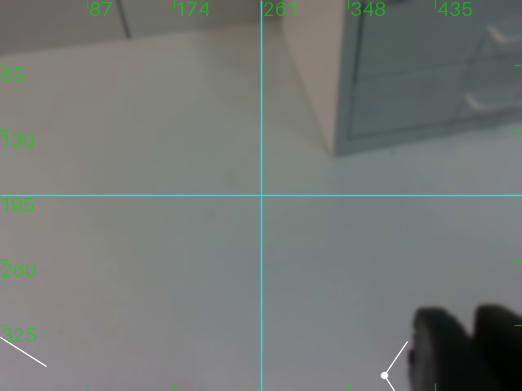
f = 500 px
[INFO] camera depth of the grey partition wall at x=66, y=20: 695 mm
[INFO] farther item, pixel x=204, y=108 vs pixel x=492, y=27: Pixel x=204, y=108
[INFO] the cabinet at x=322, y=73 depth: 529 mm
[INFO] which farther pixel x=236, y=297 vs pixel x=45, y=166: Pixel x=45, y=166
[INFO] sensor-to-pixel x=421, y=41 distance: 458 mm
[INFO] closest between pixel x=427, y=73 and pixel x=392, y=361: Pixel x=392, y=361
